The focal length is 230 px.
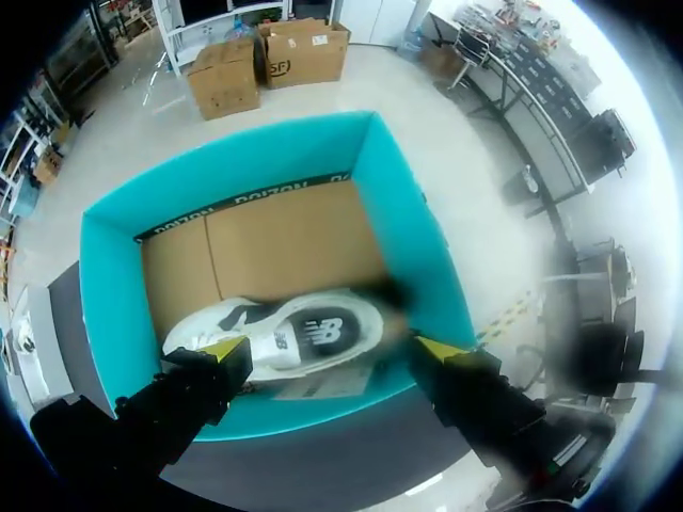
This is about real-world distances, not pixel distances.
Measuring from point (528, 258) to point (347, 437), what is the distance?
197.5 centimetres

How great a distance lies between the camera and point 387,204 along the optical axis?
11.05 inches

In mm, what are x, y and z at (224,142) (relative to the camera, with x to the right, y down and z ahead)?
(-117, -124, 197)

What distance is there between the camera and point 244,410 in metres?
0.197

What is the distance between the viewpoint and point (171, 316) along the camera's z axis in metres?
0.282

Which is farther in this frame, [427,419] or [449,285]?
[427,419]

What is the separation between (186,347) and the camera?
0.726 feet

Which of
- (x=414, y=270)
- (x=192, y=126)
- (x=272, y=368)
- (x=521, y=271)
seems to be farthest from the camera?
(x=521, y=271)

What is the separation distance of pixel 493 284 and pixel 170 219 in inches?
66.60

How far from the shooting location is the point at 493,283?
49.96 inches

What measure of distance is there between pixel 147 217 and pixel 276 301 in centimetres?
24.2

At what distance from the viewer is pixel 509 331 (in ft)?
4.015

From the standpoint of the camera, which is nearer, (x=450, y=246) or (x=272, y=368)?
(x=272, y=368)

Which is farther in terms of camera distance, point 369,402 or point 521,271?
point 521,271

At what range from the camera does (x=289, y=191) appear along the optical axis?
0.349 meters

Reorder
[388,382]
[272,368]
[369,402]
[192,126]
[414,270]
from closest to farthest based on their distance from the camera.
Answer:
[369,402], [388,382], [272,368], [414,270], [192,126]

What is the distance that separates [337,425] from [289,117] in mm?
1622

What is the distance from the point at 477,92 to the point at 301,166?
301.9 centimetres

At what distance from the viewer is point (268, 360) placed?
0.217 m

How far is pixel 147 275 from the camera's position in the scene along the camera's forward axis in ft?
0.933

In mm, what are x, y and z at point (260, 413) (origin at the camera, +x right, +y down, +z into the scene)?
(-75, 158, 182)

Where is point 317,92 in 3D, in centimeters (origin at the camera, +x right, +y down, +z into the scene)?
(-13.3, -128.7, 139.4)

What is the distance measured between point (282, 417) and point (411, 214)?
0.244 meters
